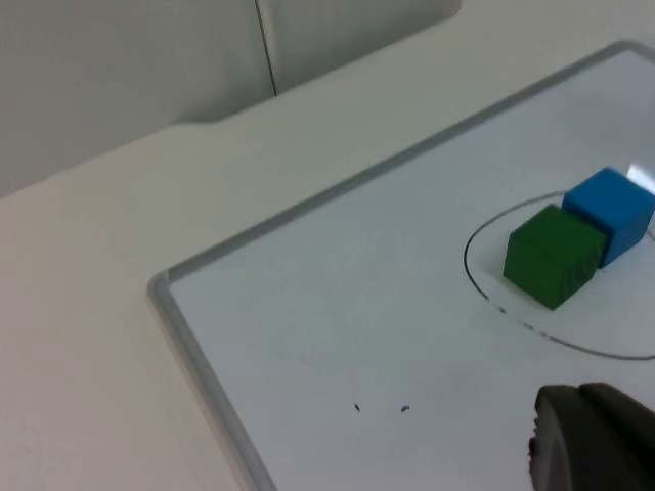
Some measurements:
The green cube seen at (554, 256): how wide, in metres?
0.07 metres

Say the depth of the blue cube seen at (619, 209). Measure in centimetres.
48 centimetres

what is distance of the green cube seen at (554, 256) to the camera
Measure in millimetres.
454 millimetres

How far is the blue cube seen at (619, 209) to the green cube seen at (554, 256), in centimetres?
7 centimetres

